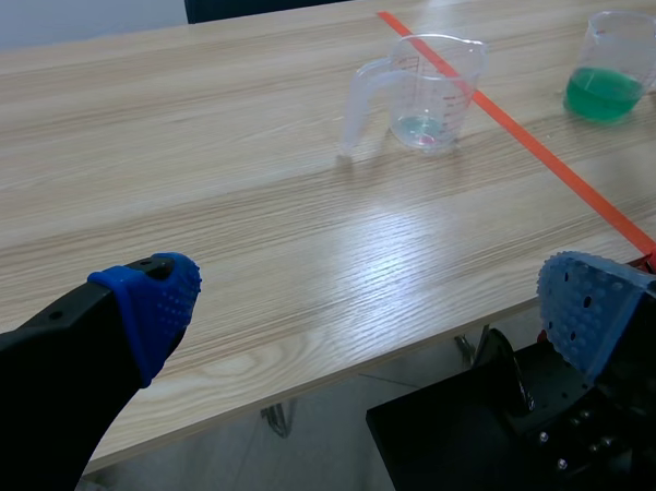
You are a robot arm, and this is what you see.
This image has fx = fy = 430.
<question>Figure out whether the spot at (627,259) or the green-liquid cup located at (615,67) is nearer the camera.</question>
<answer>spot at (627,259)</answer>
